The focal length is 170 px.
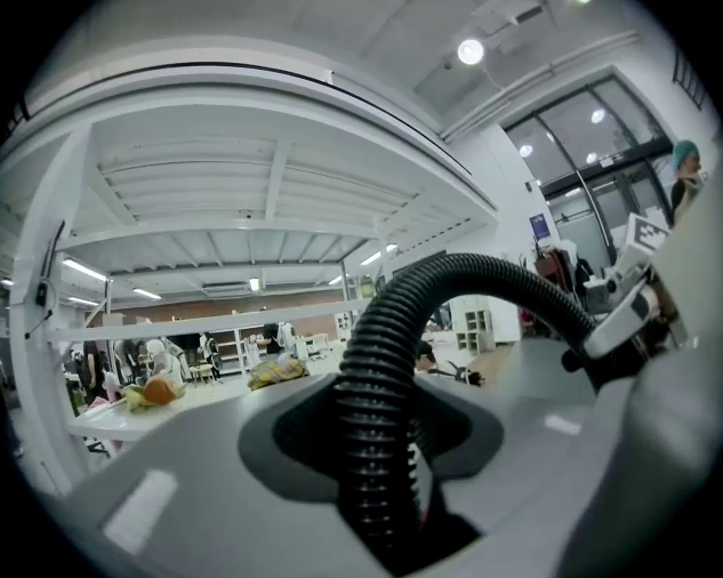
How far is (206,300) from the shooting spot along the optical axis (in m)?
4.128

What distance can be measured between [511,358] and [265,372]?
3049 millimetres

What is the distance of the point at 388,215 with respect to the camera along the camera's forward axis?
282.2cm

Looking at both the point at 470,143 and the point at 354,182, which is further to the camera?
the point at 470,143

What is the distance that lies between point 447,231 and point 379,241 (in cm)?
346.8

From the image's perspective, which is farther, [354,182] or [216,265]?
[354,182]

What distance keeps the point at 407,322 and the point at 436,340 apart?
15.420 feet

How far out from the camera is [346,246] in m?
1.220

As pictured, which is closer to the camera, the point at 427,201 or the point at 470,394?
the point at 470,394

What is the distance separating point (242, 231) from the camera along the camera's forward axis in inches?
28.92

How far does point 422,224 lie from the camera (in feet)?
10.914

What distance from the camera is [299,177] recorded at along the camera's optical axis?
1.643m

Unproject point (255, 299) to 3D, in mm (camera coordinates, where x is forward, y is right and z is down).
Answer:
(4903, -3315, 342)

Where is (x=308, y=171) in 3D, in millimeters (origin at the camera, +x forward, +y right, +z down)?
(1595, -568, -1253)

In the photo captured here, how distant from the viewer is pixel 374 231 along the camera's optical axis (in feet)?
3.582

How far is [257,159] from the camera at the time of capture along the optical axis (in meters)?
1.254

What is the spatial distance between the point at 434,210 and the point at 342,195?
5.815 ft
